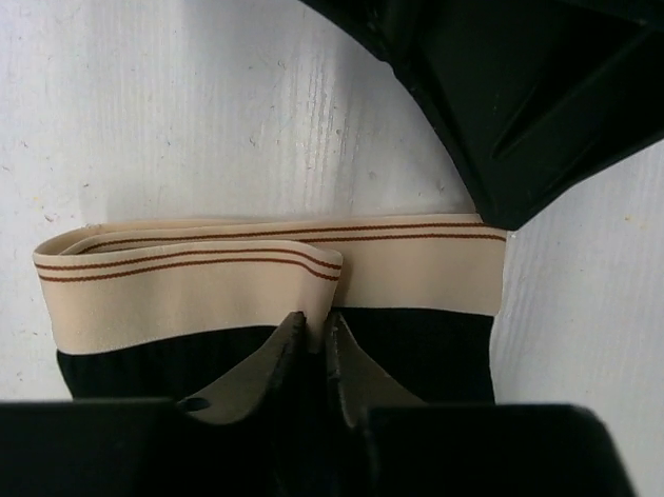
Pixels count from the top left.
<question>is point [447, 259] nearer to camera compared to point [569, 431]</question>
<answer>No.</answer>
<question>How far away from the viewer does point [386, 294] sit? Answer in cm. Answer in a sentence.</question>
<answer>The distance between the lens and point [386, 294] is 15 cm.</answer>
<question>What is the true 3D distance from point [386, 294] to point [570, 341]? Answer in cm. Answer in a sentence.</question>
<answer>The distance from point [386, 294] to point [570, 341] is 7 cm.</answer>
<question>I want to know how far point [596, 344] is from point [569, 431]. Answer in cm. Answer in a sentence.</question>
<answer>The segment joining point [596, 344] and point [569, 431] has a length of 14 cm.</answer>
<question>How far into the scene is point [596, 344], counting from the camera? Answer in cm. Answer in a sentence.</question>
<answer>The camera is separated from point [596, 344] by 15 cm.</answer>
<question>Tell me the distance from the camera to point [180, 63]. Answer in cm. Answer in a sentence.</question>
<answer>From where the picture was taken, point [180, 63] is about 15 cm away.</answer>
<question>How far would I have to move to get from point [447, 259] to point [406, 176] in a straight line? Answer in cm. Answer in a sentence.</question>
<answer>The segment joining point [447, 259] and point [406, 176] has a length of 3 cm.</answer>
<question>i need the depth for point [406, 176]
Answer in cm. Answer in a sentence.</question>
<answer>The camera's distance to point [406, 176] comes out to 15 cm.</answer>
